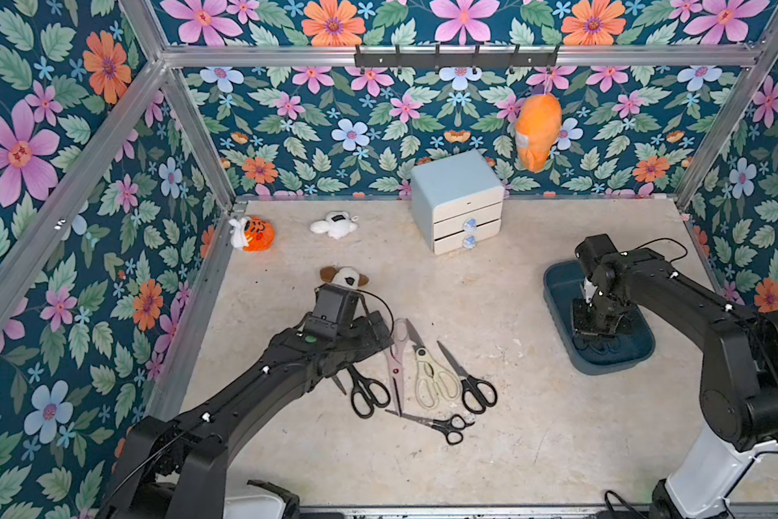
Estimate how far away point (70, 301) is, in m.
0.753
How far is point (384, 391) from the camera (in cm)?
90.6
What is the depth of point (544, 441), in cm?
85.0
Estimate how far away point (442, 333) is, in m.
0.985
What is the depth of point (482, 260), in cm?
111.6
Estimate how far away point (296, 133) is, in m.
1.122
